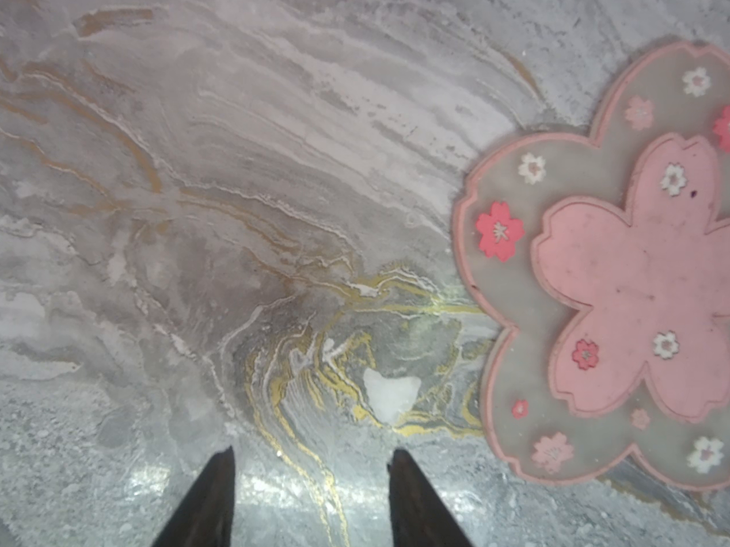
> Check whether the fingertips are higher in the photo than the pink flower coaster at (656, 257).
no
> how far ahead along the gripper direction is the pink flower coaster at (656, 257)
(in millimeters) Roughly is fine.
62
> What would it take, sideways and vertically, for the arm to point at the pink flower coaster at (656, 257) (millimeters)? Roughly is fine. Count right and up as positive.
[+127, +22]
